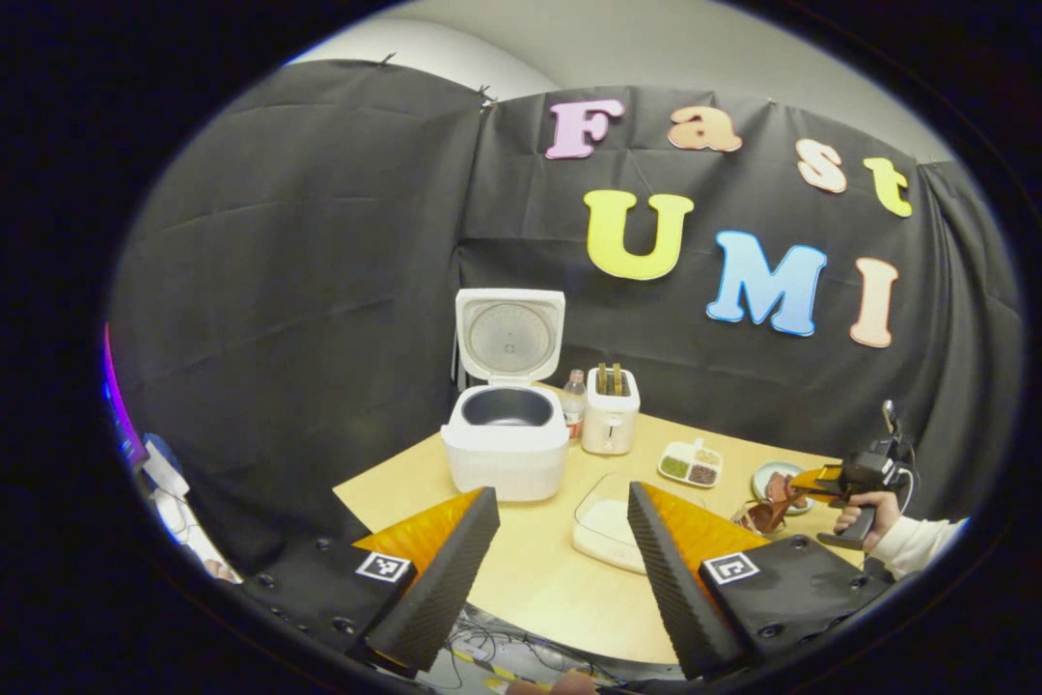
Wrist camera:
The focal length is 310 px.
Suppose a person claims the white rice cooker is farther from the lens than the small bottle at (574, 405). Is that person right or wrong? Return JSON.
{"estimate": "wrong"}
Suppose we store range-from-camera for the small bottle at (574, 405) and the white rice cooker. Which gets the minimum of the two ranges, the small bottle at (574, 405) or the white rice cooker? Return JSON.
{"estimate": "the white rice cooker"}
